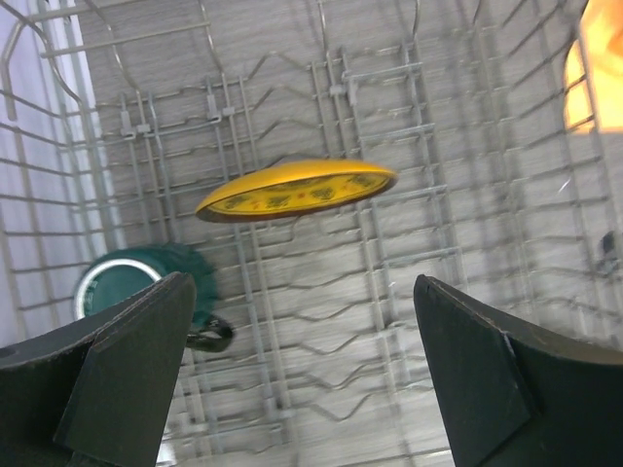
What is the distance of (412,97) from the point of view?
0.36 m

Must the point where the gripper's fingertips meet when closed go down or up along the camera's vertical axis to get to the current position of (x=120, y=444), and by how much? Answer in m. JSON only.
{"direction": "down", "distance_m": 0.032}

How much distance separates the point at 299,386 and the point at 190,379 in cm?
10.4

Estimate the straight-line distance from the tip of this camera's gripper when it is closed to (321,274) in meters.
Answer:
0.22

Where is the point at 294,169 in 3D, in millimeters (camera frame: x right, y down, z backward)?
(-10, -38, -223)

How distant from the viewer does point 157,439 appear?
114 mm

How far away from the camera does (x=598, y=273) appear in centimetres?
36.4

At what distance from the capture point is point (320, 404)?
0.37m

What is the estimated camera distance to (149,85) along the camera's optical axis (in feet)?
1.20

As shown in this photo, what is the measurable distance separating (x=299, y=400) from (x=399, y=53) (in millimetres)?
345

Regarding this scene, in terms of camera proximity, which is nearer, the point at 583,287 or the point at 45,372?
the point at 45,372

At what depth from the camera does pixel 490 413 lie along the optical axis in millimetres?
89

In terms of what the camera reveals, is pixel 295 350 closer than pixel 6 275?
No

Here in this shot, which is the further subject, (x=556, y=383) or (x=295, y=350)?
(x=295, y=350)

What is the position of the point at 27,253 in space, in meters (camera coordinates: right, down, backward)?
(-0.235, 0.015, -0.312)

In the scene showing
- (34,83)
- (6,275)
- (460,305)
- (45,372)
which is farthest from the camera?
(34,83)

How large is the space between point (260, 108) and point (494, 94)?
8.82 inches

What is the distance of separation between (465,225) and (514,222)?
0.05 meters

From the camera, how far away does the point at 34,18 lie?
362mm

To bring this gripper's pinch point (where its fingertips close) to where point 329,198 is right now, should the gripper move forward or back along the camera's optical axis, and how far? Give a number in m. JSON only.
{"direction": "forward", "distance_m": 0.200}

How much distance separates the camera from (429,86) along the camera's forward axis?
36.3 centimetres

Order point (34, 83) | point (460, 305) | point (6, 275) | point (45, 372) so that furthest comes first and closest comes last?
point (34, 83) → point (6, 275) → point (460, 305) → point (45, 372)

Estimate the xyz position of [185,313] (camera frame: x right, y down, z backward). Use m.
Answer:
(-0.046, 0.029, -0.139)

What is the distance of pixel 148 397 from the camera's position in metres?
0.11

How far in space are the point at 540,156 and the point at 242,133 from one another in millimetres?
286

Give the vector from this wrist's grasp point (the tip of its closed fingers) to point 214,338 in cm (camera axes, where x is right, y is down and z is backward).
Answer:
(-7.4, 6.3, -15.3)

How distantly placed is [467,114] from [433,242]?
0.13 m
